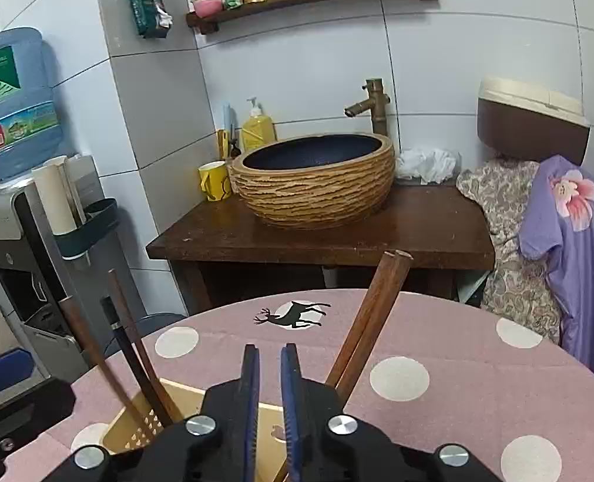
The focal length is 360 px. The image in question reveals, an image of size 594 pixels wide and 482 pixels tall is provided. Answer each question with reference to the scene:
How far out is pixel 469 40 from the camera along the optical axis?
80.6cm

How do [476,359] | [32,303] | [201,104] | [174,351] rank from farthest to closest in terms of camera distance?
1. [201,104]
2. [32,303]
3. [174,351]
4. [476,359]

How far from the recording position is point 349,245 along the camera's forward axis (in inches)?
27.48

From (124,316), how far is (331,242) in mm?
528

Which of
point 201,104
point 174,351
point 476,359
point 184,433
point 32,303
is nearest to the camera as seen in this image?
point 184,433

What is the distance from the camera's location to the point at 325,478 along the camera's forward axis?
6.3 centimetres

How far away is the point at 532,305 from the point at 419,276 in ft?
0.815

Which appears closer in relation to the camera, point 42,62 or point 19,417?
point 19,417

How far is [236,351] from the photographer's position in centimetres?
47.4

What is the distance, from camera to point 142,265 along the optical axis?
38.70 inches

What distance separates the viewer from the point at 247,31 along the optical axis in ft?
3.184

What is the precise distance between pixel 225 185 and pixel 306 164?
25.6 cm

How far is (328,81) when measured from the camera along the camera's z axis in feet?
3.239

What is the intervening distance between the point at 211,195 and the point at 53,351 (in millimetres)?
692

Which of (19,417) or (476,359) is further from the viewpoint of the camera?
(476,359)

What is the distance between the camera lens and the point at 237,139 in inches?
43.59

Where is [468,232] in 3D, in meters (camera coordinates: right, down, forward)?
(0.350, -0.022, 0.678)

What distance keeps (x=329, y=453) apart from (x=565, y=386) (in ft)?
1.362

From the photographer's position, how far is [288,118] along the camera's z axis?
3.531 ft

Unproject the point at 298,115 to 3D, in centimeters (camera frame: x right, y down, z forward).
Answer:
(0.8, -38.5, 106.2)

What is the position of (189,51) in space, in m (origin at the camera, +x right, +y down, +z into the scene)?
(-0.326, -0.604, 0.994)

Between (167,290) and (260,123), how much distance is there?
570 mm
